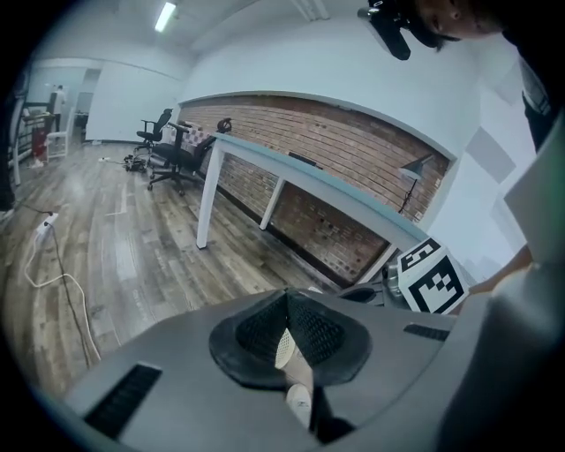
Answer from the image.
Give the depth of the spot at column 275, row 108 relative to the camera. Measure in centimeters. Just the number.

122.7

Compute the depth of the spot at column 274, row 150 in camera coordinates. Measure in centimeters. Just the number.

131.4

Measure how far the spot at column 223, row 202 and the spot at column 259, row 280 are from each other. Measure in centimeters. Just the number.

119.7

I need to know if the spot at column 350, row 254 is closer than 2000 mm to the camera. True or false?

true

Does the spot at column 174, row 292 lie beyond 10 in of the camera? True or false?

true

